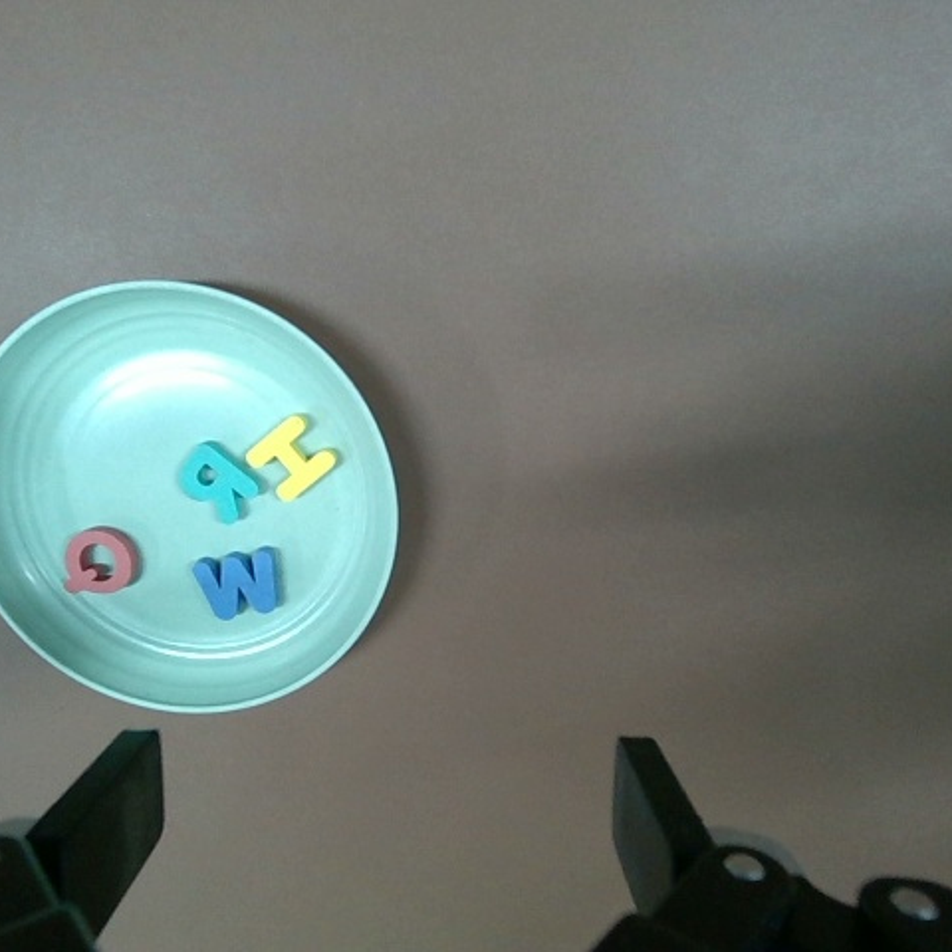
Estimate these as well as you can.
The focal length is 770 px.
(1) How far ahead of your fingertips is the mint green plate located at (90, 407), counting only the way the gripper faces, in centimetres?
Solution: Looks like 19.3 centimetres.
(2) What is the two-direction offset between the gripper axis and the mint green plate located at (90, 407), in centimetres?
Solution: Move 14.9 centimetres left and 8.1 centimetres up.
